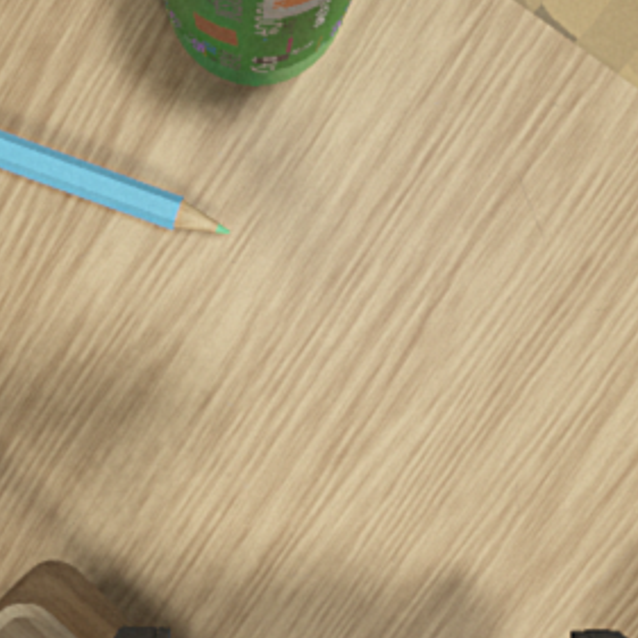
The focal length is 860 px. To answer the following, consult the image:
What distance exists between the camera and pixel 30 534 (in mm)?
230

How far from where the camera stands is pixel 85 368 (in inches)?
9.05

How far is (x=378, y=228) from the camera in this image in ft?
0.774

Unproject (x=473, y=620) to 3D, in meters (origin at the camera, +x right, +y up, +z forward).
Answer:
(0.044, -0.087, 0.243)

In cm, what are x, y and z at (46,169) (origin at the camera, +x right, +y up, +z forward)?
(-7.0, 3.8, 21.9)

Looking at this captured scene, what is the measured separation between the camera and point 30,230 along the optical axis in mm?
227

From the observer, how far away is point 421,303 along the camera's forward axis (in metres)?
0.238

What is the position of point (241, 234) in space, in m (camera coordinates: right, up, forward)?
(-0.021, 0.022, 0.233)

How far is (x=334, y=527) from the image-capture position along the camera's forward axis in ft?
0.781

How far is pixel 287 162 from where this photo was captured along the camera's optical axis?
0.233 metres

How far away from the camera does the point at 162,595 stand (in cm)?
23.4

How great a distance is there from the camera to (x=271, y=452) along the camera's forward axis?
236mm
